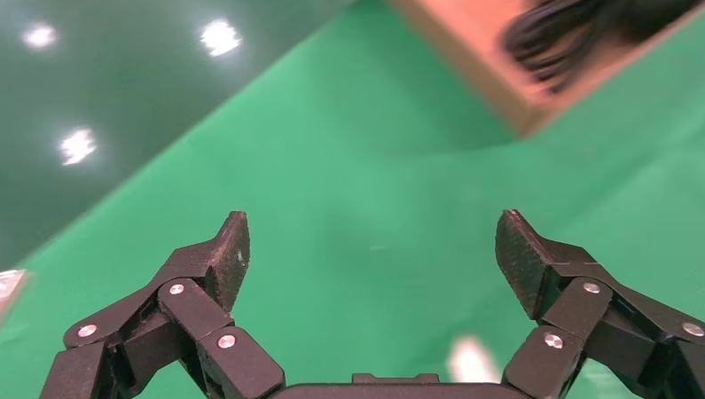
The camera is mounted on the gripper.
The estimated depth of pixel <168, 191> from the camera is 33.6 cm.
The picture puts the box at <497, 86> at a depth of 26.3 cm.
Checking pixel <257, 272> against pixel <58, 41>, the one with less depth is pixel <257, 272>.
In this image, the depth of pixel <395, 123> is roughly 30.7 cm.
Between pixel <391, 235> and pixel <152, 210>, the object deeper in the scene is pixel <152, 210>.
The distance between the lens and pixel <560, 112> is 27.9 cm.
